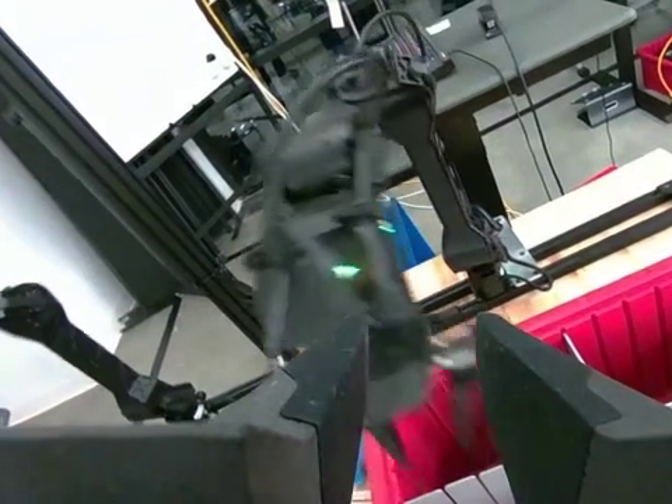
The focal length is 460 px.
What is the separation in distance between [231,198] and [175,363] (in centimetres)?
122.0

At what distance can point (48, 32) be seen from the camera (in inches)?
87.61

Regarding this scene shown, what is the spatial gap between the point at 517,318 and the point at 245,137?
10.486 ft

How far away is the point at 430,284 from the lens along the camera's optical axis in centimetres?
85.3

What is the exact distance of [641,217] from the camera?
2.336 ft

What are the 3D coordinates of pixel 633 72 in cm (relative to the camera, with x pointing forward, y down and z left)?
(215.4, -91.9, -151.4)

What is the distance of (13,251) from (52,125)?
2441 mm

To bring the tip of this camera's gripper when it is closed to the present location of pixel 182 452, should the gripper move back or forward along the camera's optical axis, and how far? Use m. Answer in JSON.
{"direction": "back", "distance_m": 0.071}

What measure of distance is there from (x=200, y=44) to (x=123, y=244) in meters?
1.227

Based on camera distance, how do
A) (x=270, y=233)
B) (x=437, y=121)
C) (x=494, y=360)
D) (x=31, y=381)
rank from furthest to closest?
(x=31, y=381), (x=437, y=121), (x=270, y=233), (x=494, y=360)

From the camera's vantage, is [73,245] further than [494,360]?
Yes

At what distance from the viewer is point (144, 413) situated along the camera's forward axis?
0.770 metres

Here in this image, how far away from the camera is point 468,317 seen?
2.448 ft

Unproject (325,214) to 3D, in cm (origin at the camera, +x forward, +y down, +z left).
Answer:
(28.3, -2.3, 0.6)

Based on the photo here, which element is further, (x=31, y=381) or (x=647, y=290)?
(x=31, y=381)

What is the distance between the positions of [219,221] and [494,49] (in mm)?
2470

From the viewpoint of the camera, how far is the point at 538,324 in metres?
0.426

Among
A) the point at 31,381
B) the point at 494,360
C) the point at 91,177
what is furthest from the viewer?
the point at 31,381

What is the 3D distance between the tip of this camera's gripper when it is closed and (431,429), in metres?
0.426

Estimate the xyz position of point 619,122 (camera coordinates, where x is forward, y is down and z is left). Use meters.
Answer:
(2.160, -0.660, -1.441)

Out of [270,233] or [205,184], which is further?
[205,184]

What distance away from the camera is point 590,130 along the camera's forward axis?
2.232m

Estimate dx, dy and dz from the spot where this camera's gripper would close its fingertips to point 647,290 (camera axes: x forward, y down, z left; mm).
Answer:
(288, 17, -270)

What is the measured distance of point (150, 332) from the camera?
2855mm

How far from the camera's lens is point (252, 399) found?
0.218ft

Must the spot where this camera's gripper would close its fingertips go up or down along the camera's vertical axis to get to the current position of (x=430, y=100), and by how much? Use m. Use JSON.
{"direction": "up", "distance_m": 0.201}

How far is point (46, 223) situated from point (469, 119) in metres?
2.625
